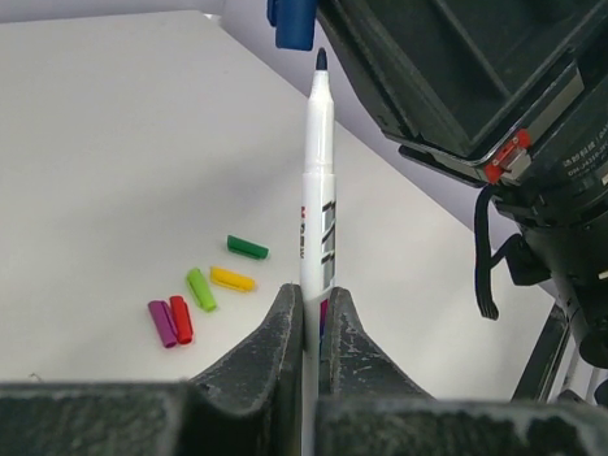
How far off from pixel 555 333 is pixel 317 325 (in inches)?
23.26

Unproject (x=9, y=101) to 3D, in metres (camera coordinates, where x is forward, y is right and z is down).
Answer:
(0.530, -0.293, -0.126)

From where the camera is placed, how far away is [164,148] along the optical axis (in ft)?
1.87

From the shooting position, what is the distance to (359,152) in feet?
2.36

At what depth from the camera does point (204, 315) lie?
17.21 inches

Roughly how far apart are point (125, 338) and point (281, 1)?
0.32m

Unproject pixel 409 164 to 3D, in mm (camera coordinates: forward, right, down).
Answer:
(746, 157, -94)

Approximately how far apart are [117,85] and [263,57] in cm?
29.8

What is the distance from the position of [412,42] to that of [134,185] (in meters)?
0.42

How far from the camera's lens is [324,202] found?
5.48 inches

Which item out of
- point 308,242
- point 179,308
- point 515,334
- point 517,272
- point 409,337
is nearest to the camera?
point 308,242

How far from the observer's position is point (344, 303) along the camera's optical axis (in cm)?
12.8

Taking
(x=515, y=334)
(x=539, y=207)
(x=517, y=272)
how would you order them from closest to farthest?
(x=539, y=207), (x=517, y=272), (x=515, y=334)

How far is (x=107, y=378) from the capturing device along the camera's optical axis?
0.37 meters

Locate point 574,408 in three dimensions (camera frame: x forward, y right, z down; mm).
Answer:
(33, 18, 12)

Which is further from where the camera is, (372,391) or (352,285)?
(352,285)

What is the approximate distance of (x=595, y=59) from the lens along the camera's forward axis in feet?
0.55

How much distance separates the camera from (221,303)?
1.483ft

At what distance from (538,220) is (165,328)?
296 millimetres

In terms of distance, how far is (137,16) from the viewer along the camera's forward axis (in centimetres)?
74.5

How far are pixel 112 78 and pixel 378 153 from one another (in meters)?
0.38

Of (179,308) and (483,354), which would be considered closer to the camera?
(179,308)

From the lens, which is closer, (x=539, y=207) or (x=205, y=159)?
(x=539, y=207)
